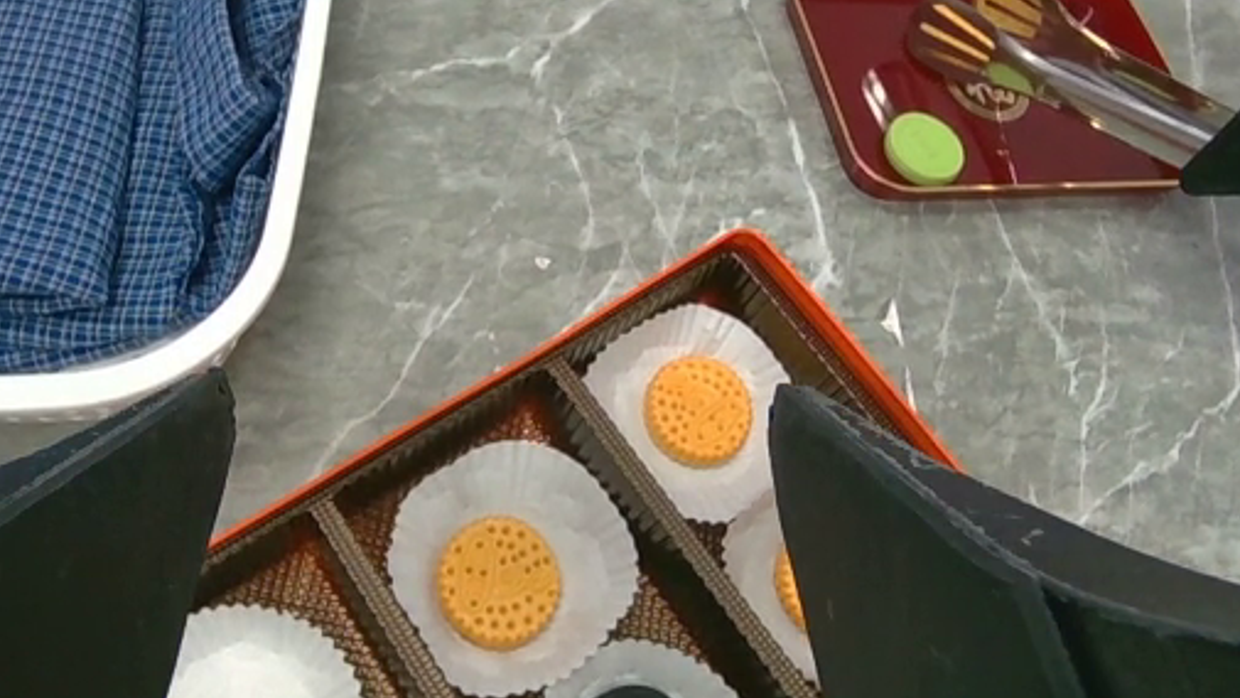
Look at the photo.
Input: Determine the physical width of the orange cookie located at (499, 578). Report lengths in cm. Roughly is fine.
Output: I'd say 5 centimeters.
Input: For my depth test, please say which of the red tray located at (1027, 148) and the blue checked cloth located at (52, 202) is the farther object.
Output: The red tray is more distant.
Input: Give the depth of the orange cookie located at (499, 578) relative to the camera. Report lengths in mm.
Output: 364 millimeters or so.
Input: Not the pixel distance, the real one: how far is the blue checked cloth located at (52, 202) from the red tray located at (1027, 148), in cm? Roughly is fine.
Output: Straight line: 50 centimeters.
